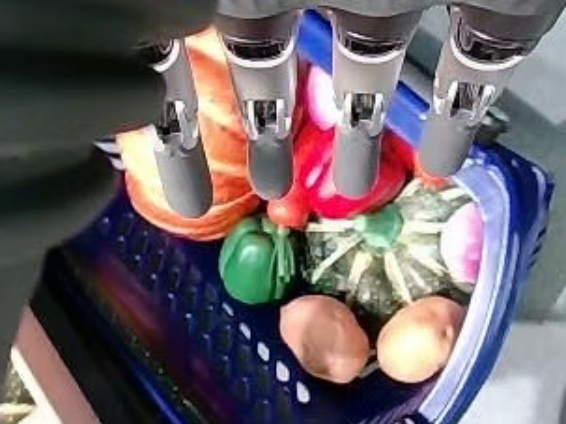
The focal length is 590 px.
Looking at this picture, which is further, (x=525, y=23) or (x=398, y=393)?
(x=398, y=393)

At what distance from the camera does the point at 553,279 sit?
2.258ft

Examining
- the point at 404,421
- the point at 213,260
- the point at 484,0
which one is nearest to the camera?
the point at 484,0

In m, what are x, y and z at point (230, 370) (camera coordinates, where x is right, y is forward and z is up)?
(-0.050, 0.545, -0.147)

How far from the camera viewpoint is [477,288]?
0.35 meters

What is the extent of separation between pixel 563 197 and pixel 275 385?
15.35 inches

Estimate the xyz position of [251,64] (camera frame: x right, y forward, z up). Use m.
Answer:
(-0.007, 0.152, 0.034)

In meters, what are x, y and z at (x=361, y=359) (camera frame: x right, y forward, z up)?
(0.075, 0.561, -0.141)

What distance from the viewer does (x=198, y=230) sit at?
60.3 centimetres

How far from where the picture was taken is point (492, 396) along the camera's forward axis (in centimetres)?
73.3

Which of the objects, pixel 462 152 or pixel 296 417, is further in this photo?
pixel 296 417

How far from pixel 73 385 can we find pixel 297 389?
203 millimetres

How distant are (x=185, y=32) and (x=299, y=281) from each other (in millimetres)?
558

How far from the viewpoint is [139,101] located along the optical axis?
66 mm

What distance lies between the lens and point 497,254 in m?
0.34

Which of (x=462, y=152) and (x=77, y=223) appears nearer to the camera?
(x=77, y=223)

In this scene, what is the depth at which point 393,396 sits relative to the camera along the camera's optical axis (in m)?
0.52

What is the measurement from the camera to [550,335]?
693mm

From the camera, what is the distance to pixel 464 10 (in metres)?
0.13

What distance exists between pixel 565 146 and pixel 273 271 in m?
0.35

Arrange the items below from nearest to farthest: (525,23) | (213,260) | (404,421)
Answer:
(525,23) < (404,421) < (213,260)

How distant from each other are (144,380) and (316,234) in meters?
0.23

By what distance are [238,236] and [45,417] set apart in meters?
0.26
